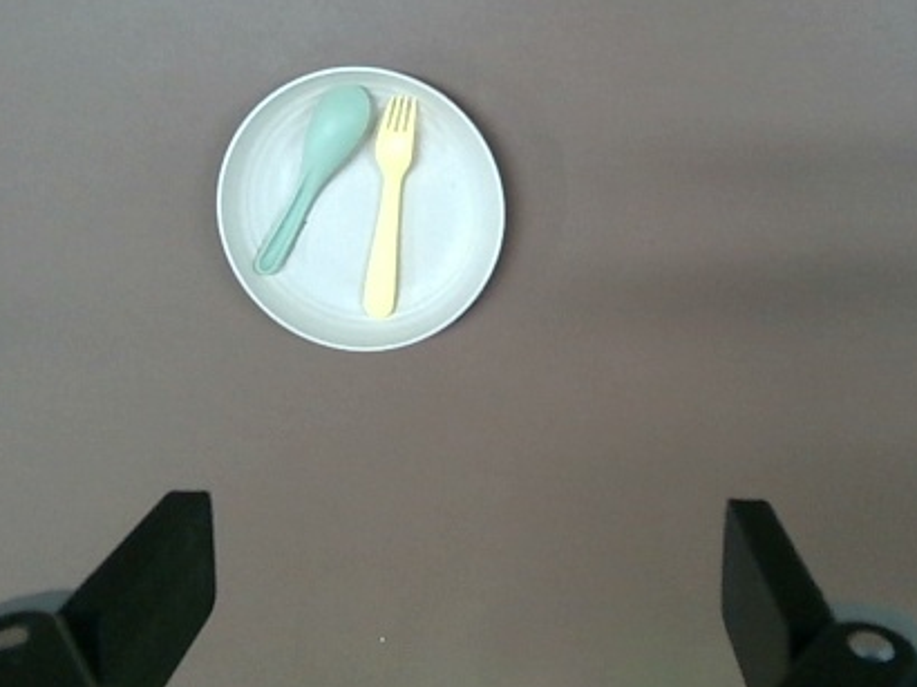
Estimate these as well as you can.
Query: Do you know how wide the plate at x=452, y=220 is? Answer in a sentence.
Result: That'd be about 20 cm.
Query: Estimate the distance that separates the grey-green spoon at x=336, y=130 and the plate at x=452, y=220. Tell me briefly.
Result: Just about 10 cm.
